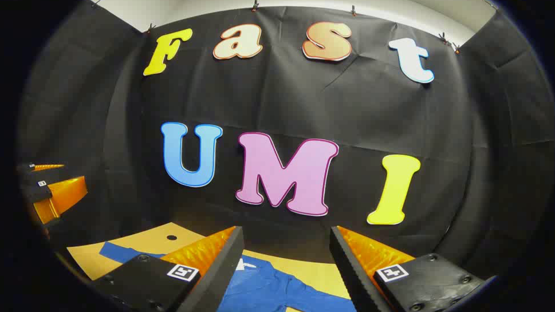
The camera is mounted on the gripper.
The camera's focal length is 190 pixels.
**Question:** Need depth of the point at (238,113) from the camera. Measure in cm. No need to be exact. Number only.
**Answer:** 72

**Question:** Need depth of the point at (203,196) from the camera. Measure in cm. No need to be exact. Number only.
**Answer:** 79

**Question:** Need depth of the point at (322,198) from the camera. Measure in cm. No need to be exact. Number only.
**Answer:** 65

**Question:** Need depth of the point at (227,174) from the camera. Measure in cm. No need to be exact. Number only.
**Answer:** 74

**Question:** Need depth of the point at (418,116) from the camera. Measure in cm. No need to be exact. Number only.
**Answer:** 56

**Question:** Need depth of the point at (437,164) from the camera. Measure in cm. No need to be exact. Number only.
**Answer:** 54

